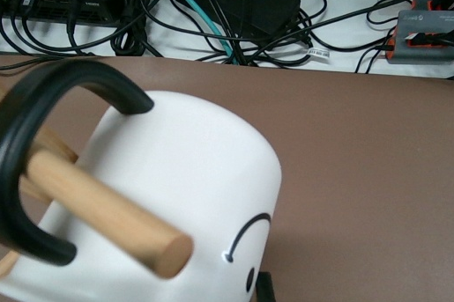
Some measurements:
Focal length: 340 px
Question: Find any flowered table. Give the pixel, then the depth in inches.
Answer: I can't spot any flowered table.

Question: Find a wooden peg and give the pixel.
Answer: <108, 217>

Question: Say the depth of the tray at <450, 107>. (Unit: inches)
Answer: This photo doesn't show any tray.

Question: Find the cup and give the pixel.
Answer: <182, 214>

